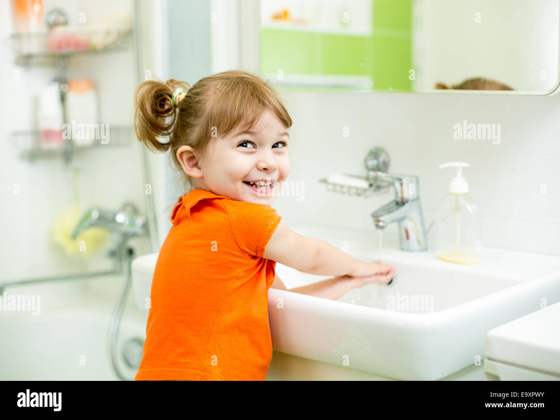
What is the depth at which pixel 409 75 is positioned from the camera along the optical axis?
42.0 inches

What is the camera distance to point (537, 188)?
3.30ft

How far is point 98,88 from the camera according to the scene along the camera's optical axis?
5.30ft

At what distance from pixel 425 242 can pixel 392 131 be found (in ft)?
0.78

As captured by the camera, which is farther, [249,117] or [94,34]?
[94,34]

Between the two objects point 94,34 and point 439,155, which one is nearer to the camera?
point 439,155

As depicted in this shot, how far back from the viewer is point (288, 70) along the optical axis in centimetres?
126

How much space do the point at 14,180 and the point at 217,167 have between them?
94cm

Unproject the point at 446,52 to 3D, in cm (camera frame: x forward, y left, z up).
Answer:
(102, -28, 27)

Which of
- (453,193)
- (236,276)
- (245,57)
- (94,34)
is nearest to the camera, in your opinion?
(236,276)

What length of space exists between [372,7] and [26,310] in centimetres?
114

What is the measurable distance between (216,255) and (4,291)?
949 mm

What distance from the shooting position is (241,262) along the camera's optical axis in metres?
0.78

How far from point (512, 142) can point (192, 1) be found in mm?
689

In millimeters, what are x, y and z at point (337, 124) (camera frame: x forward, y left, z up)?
(1270, -123, 182)

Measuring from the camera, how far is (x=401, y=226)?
1.09 meters

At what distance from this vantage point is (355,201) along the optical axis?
4.18 ft

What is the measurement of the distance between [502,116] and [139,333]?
100cm

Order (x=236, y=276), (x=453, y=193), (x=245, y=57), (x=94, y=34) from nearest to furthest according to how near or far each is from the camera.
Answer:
1. (x=236, y=276)
2. (x=453, y=193)
3. (x=245, y=57)
4. (x=94, y=34)

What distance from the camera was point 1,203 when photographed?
4.97ft

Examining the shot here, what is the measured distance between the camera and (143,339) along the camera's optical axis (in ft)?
4.87

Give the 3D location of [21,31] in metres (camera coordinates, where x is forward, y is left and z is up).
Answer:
(1.52, 0.65, 0.45)

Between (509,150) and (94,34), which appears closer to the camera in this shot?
(509,150)
